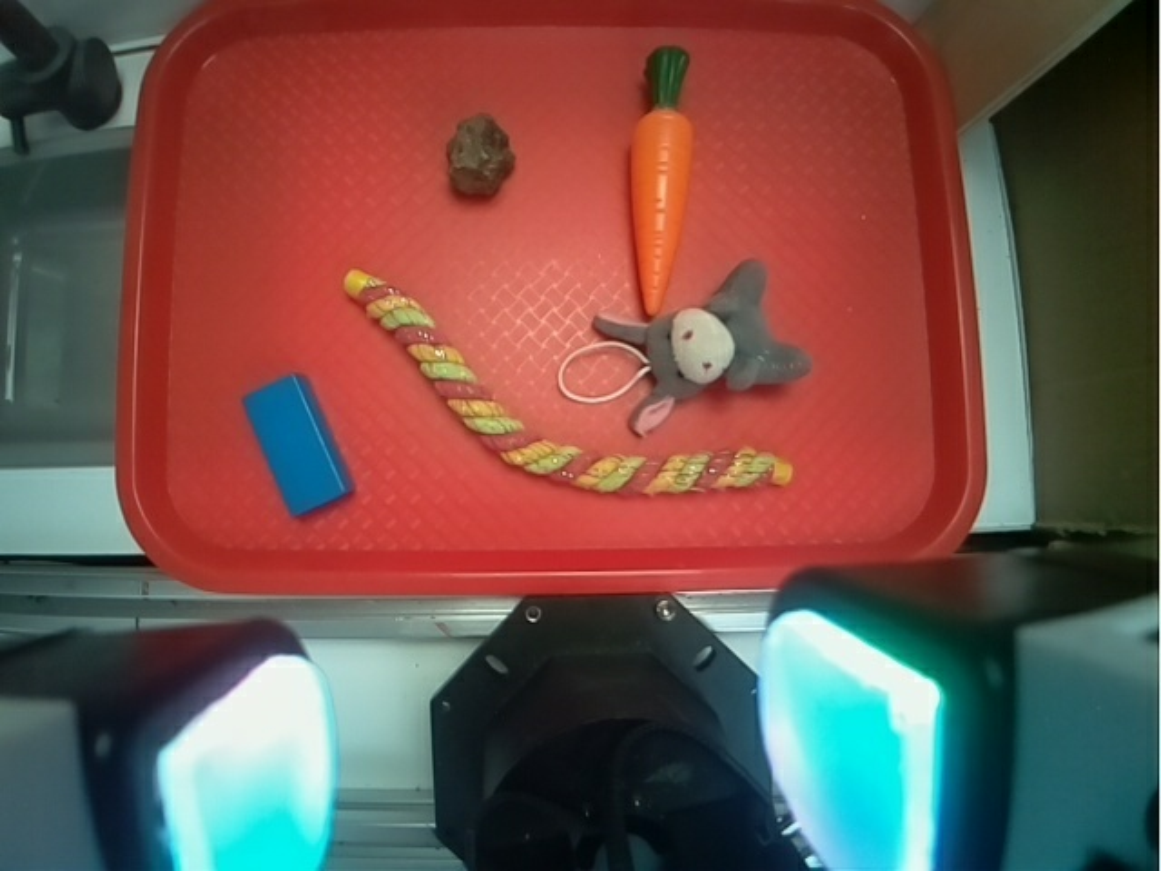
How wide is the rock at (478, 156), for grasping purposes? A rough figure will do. 3cm
